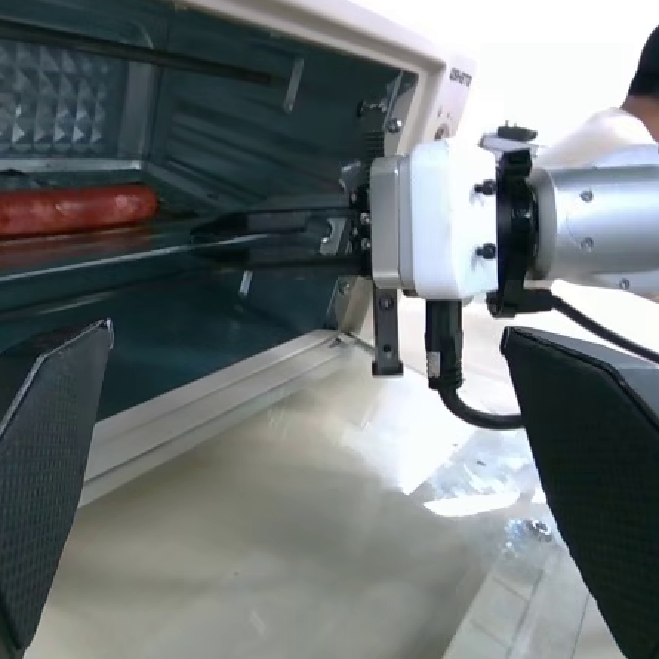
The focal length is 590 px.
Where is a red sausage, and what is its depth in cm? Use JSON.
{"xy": [46, 211], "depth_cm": 30.5}
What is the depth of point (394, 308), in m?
0.28
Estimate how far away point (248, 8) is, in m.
0.18
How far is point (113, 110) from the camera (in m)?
0.41
